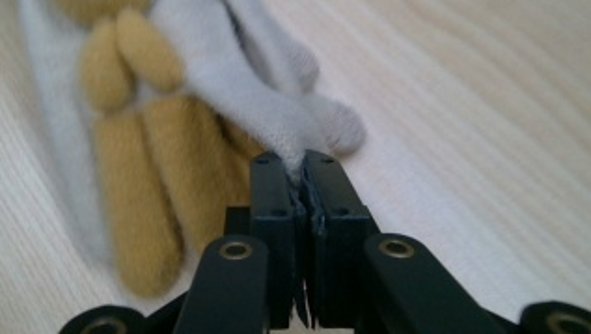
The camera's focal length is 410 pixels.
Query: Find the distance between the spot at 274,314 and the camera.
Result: 76 millimeters.
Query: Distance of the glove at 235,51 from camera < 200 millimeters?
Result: Yes.
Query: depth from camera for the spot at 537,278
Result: 163 millimeters.
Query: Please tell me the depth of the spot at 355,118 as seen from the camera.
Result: 175 millimeters.
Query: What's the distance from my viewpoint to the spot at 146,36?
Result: 133 millimeters.
